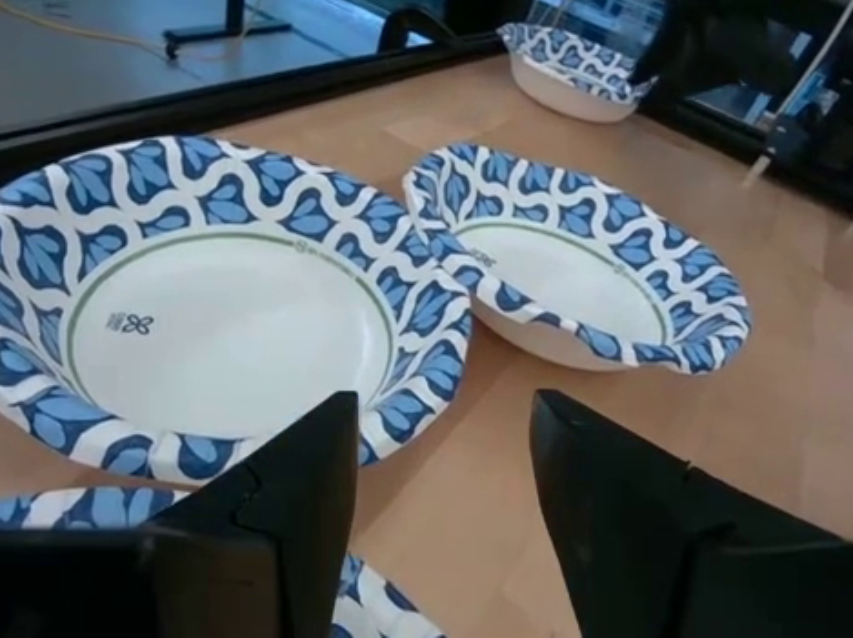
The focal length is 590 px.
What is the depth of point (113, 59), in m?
2.12
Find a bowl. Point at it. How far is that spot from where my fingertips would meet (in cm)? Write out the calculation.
Where the fingertips would meet: pixel (448, 418), depth: about 11.0 cm
Bowl: pixel (601, 289), depth: about 34.4 cm
Forward = object depth - fingertip depth = 34.4 - 11.0 = 23.4 cm
Right of the fingertips: about 11.1 cm
Down from the fingertips: about -3.4 cm
Straight-line distance = sqrt(forward^2 + right^2 + down^2) = sqrt(23.4^2 + 11.1^2 + (-3.4)^2) = 26.1 cm
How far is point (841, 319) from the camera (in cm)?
42.2
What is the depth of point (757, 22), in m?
0.44
